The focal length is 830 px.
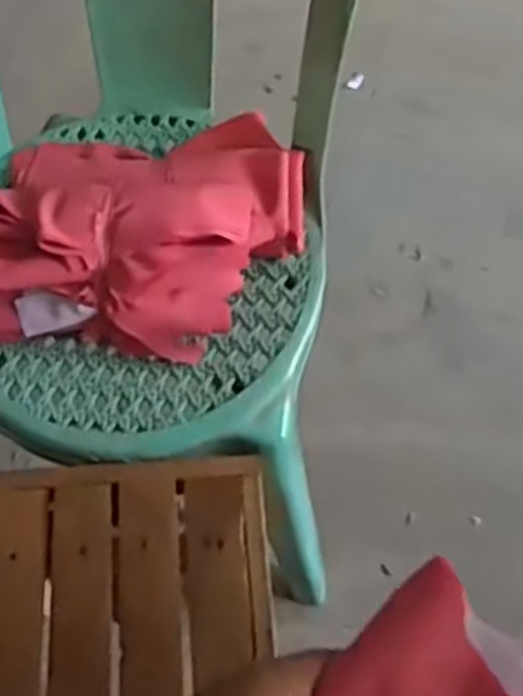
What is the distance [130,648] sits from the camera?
0.664 m

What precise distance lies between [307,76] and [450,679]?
1.578ft

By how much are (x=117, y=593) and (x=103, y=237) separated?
0.892ft

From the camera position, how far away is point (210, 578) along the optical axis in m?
0.679

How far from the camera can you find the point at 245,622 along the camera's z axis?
67.2 centimetres

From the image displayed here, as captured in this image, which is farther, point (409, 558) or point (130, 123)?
point (409, 558)

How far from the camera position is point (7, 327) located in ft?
2.334

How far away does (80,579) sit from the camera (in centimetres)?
67.3

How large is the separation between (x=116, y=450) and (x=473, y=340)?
624 mm

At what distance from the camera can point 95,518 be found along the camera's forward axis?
0.689 meters

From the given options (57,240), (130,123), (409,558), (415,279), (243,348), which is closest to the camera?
(57,240)

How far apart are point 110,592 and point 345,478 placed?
0.527 meters

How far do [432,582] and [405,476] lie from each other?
68.4cm

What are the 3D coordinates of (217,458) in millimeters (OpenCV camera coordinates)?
(-38, 85, 716)

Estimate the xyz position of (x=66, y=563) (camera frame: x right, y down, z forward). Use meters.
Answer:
(-0.152, 0.160, 0.677)

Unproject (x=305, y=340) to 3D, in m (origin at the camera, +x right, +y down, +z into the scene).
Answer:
(0.036, -0.010, 0.760)

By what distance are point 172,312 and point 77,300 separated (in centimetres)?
8.1

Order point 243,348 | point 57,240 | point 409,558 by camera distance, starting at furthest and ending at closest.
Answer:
point 409,558, point 243,348, point 57,240

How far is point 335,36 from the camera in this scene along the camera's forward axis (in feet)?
2.245

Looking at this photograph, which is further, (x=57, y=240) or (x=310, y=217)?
(x=310, y=217)

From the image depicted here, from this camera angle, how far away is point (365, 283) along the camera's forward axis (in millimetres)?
1252

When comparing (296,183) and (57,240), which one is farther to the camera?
(296,183)

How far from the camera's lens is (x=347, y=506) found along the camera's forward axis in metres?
1.127
